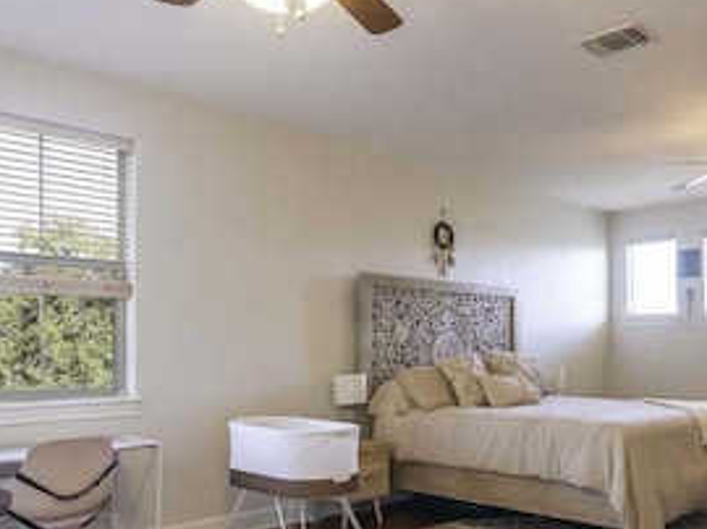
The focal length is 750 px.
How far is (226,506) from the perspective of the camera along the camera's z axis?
4627mm

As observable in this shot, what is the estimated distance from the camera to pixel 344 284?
538 centimetres

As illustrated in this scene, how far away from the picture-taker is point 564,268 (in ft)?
23.4

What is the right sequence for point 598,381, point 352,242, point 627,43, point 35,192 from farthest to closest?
point 598,381 > point 352,242 > point 35,192 > point 627,43

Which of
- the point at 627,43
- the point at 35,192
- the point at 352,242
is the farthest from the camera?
the point at 352,242

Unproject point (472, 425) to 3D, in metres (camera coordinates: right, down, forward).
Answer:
(0.76, 1.01, 4.49)

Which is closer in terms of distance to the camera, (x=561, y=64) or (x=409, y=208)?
(x=561, y=64)

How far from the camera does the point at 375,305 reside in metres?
5.44

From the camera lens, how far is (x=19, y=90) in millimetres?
4248

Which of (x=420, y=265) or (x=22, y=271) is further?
(x=420, y=265)

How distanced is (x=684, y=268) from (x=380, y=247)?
130 inches

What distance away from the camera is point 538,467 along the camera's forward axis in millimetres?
3993

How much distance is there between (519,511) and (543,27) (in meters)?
2.75

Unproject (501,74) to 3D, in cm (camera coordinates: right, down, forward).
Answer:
(82, -98, 409)

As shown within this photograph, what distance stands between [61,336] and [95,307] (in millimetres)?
242

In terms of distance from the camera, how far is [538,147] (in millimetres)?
5421

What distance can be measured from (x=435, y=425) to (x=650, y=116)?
236 centimetres

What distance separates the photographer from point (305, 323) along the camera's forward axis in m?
5.13

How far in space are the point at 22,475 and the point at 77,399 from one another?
0.91 meters

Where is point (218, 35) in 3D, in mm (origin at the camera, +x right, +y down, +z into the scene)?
(-576, -1022, 3838)

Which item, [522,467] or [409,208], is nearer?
[522,467]

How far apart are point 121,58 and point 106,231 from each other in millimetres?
905

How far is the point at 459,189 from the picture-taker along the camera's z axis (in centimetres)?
627
